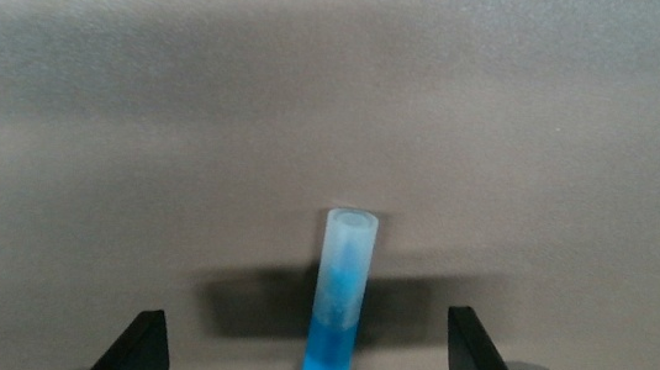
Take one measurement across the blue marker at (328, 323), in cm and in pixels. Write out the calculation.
True size ≈ 1.4 cm
Opposite edges: (311, 320), (355, 328)
Apparent size = √((355 − 311)² + (328 − 320)²) = 45 px
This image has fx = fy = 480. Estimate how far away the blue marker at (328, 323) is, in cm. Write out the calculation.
Depth = focal length × true size / apparent size = 480 × 1.4 / 45 = 14.9 cm
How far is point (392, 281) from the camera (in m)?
0.153
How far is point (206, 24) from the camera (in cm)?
13.1
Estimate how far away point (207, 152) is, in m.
0.141
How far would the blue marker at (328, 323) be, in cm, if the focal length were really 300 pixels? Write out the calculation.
Depth = focal length × true size / apparent size = 300 × 1.4 / 45 = 9.3 cm
